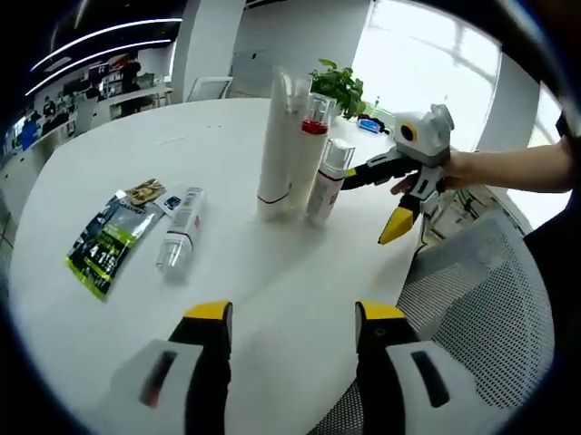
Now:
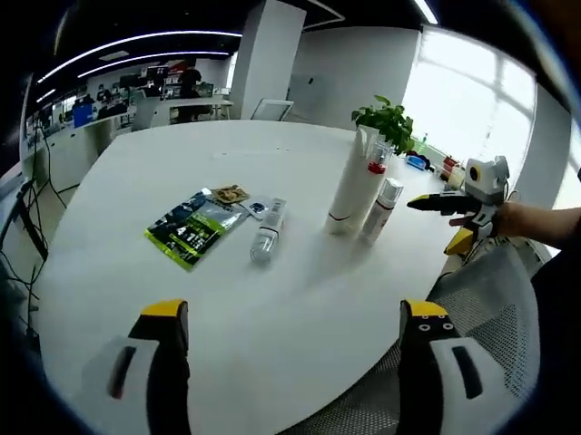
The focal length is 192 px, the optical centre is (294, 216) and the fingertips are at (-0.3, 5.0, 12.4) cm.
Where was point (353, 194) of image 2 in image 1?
[285, 165]
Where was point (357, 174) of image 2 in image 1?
[285, 137]
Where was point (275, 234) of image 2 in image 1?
[184, 239]
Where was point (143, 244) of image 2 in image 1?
[64, 275]
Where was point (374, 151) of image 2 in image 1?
[309, 106]
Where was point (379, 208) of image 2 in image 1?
[323, 181]
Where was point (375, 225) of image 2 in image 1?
[322, 202]
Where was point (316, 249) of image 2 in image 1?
[249, 244]
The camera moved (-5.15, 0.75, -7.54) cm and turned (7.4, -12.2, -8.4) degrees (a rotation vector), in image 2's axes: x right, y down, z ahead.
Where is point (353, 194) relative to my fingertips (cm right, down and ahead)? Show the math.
Same point in image 1: (285, 165)
Lens distortion: too large to triangulate
Estimated depth ≈ 29.0 cm
Right of the camera ≈ 9.2 cm
Down from the camera ≈ -3.5 cm
From the fingertips = (right, down, depth) − fingertips = (9.2, -3.5, 29.0) − (-0.3, 5.0, 12.4) = (9.5, -8.5, 16.6) cm
Between the fingers? no
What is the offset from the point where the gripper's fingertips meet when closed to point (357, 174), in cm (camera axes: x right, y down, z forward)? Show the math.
Same point in image 1: (285, 137)
Lens distortion: too large to triangulate
Estimated depth ≈ 26.6 cm
Right of the camera ≈ 9.2 cm
Down from the camera ≈ -6.2 cm
From the fingertips = (right, down, depth) − fingertips = (9.2, -6.2, 26.6) − (-0.3, 5.0, 12.4) = (9.5, -11.2, 14.2) cm
Between the fingers? no
